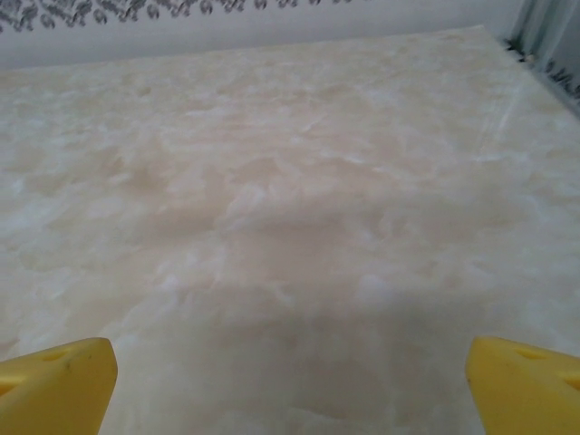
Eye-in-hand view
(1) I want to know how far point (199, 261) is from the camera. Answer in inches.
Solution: Approx. 8.3in.
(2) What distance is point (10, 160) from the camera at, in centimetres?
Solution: Approx. 29.3cm.
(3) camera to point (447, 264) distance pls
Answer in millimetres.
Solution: Approx. 197mm.
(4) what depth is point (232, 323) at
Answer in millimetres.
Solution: Approx. 183mm.
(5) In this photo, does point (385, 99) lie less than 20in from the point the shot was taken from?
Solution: Yes.
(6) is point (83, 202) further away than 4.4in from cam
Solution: Yes.
